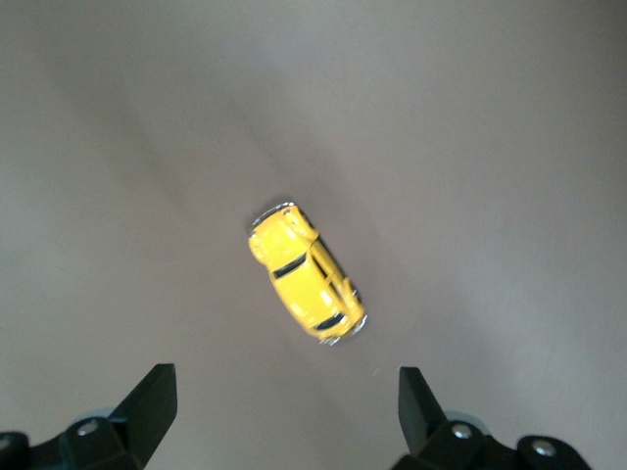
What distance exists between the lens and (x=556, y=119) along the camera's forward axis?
249 millimetres

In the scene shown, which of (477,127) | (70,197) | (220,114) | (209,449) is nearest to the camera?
(477,127)

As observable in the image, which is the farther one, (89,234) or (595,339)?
(89,234)

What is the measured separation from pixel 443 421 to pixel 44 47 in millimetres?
365

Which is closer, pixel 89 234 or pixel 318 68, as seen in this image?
pixel 318 68

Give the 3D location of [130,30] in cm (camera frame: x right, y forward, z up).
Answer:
(-13.7, 27.8, 15.2)

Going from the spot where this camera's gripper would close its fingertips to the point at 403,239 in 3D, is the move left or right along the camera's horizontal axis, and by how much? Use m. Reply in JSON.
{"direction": "right", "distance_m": 0.075}

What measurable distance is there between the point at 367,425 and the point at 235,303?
0.15 m

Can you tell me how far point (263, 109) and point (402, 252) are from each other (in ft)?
0.48

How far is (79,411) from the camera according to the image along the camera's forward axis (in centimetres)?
36.2

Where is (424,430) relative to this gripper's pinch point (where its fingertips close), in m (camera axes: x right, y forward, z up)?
(0.044, -0.049, 0.001)

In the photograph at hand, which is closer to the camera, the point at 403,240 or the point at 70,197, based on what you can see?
the point at 403,240

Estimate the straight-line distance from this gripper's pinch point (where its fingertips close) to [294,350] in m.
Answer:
0.15

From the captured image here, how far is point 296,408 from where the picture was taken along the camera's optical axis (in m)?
0.33

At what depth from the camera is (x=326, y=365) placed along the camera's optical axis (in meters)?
0.31

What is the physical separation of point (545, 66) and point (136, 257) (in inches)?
13.13

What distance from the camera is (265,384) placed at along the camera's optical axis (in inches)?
12.79

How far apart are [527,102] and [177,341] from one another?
0.33 m

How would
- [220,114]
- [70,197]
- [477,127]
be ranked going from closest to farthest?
1. [477,127]
2. [220,114]
3. [70,197]

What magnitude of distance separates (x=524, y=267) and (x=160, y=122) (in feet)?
0.96

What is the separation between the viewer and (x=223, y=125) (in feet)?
0.93

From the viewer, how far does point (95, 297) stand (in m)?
0.33

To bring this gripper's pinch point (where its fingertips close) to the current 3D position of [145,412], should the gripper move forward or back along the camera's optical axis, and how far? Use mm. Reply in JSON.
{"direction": "back", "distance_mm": 42}

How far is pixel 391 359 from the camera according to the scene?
0.30 m

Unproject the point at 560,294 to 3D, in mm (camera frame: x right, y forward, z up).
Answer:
(177, 272, -42)

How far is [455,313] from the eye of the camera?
28.7cm

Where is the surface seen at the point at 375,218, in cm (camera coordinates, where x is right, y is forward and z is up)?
(4.4, 28.1, 1.3)
